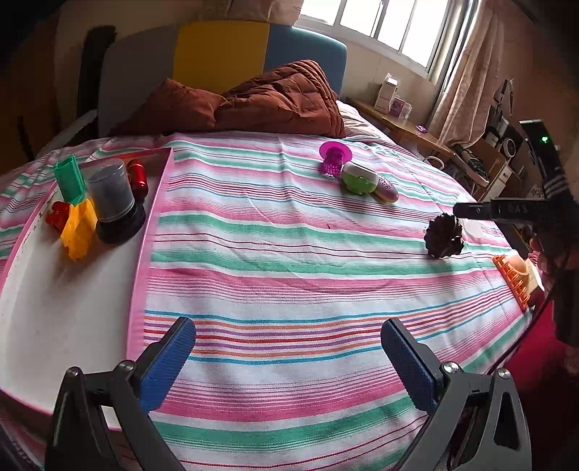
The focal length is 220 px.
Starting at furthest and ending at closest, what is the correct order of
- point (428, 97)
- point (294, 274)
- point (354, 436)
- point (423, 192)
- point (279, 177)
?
1. point (428, 97)
2. point (423, 192)
3. point (279, 177)
4. point (294, 274)
5. point (354, 436)

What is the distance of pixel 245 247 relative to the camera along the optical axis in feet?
0.651

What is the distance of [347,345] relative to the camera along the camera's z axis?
15.4 cm

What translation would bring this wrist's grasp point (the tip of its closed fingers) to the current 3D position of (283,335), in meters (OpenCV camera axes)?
(-0.002, 0.024, 0.020)

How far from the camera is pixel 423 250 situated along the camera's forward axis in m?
0.266

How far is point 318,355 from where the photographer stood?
145mm

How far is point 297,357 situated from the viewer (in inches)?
5.55

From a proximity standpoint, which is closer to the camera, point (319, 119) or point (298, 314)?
point (298, 314)

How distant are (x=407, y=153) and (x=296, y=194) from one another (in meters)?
0.525

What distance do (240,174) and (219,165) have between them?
0.129 feet

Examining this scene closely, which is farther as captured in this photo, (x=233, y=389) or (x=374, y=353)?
(x=374, y=353)

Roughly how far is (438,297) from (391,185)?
0.190 metres

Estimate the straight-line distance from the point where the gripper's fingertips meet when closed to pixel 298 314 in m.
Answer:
0.038

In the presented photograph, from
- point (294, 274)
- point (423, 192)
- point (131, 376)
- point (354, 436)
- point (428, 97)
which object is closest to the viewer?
point (131, 376)

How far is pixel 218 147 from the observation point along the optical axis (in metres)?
0.324

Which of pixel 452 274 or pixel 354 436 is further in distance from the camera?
pixel 452 274

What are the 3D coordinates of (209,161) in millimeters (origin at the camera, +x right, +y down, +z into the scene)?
(-112, -132, 287)

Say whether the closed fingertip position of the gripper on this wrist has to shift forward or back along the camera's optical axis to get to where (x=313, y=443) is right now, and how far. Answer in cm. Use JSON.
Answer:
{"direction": "back", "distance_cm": 2.9}

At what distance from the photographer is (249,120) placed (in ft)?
1.205

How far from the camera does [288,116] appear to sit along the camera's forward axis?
393mm

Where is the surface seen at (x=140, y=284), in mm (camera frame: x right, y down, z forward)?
(-101, 22, 128)

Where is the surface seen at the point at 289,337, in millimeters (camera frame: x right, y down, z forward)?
(1, 60, 151)

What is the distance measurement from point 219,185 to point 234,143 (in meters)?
0.140

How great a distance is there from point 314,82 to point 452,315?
1.963 feet

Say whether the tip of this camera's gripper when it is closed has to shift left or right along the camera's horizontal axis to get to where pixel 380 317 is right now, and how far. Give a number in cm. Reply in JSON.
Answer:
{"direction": "right", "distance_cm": 8.3}

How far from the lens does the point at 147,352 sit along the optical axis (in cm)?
7.2

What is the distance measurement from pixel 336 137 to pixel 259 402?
0.557m
